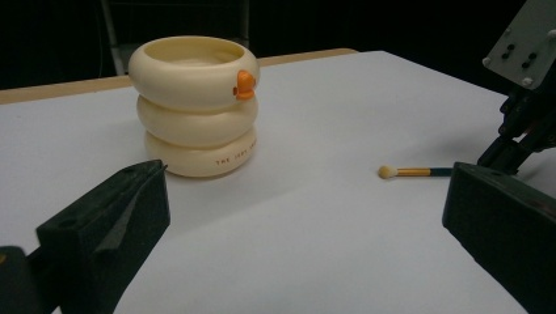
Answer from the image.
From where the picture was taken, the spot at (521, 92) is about 27 centimeters away.
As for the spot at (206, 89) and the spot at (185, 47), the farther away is the spot at (185, 47).
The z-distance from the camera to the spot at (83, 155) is 26 centimeters.
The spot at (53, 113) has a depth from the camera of 32 centimeters.
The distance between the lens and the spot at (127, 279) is 7 centimeters.
